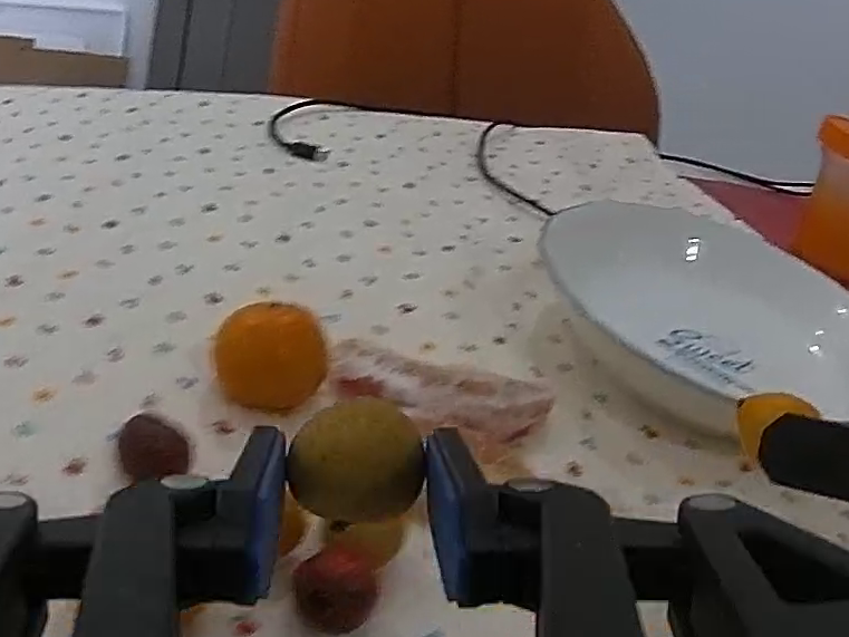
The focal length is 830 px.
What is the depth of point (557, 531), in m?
0.092
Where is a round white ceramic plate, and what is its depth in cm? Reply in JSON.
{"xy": [682, 303], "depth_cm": 43.9}
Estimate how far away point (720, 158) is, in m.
1.338
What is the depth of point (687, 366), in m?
0.382
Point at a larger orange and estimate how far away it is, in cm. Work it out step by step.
Location: (272, 344)
Opposite edges: (213, 356), (327, 356)
Span in pixels = 327 - 213 = 114 px
Real span ≈ 4.1 cm
Depth = focal length × real span / span in pixels = 830 × 4.1 / 114 = 29.9 cm
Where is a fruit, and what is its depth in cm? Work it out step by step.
Location: (354, 460)
Opposite edges: (354, 399), (354, 522)
Span in pixels = 522 - 399 = 123 px
Real span ≈ 2.2 cm
Depth = focal length × real span / span in pixels = 830 × 2.2 / 123 = 14.8 cm
